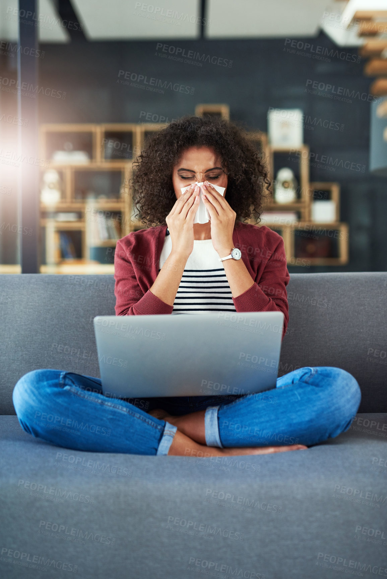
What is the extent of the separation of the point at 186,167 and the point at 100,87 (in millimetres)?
3842

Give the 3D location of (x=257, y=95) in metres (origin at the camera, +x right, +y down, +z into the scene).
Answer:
(0.62, -1.89, 4.91)

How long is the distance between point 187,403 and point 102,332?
38cm

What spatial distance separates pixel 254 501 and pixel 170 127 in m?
1.26

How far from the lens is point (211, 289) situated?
1.52 metres

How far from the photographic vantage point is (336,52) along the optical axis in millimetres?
4883

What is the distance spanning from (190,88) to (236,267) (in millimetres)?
3954

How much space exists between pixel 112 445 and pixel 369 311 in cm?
98

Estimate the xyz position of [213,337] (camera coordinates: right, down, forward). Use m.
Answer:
(0.04, 0.10, 1.06)

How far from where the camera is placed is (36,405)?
3.58 feet

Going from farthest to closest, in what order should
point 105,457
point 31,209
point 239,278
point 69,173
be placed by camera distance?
1. point 69,173
2. point 31,209
3. point 239,278
4. point 105,457

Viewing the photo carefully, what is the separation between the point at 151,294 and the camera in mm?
1403

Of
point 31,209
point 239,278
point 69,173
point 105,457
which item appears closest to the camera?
point 105,457

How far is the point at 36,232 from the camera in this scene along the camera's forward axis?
2123 mm

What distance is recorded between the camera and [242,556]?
0.95 meters

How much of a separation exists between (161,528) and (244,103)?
4585mm

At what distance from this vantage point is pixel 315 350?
165 centimetres

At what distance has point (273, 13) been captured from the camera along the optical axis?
14.6ft

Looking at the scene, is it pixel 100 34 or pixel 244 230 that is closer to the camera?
pixel 244 230

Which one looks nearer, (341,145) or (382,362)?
(382,362)

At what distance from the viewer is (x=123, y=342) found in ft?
3.45

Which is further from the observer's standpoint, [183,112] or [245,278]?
[183,112]

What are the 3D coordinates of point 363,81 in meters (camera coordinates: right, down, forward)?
(1.65, -2.02, 4.91)
